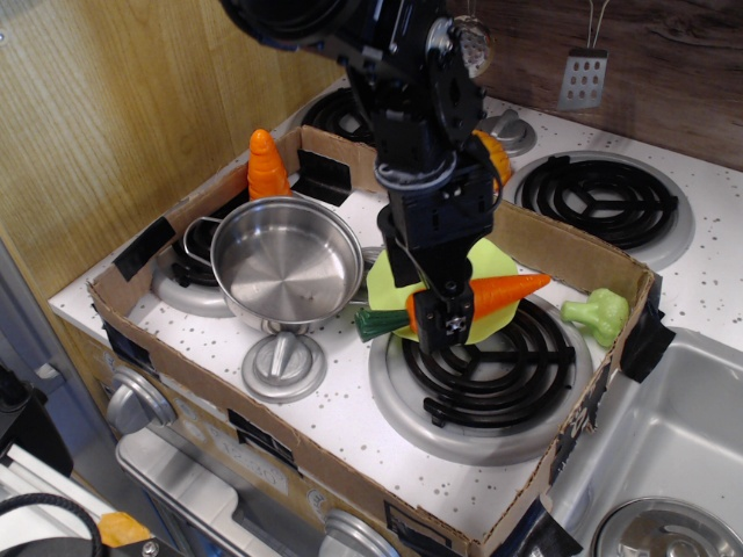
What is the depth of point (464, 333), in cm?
38.6
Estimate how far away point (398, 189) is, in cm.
32.6
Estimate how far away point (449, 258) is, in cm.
35.1
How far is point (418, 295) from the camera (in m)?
0.36
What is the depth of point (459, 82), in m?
0.30
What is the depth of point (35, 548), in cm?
27.6
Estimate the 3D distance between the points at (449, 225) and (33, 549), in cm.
23.0
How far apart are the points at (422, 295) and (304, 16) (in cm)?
17.1
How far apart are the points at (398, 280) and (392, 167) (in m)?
0.11
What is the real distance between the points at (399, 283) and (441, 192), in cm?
10.6
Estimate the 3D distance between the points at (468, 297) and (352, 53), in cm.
14.6
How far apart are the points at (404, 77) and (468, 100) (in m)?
0.05
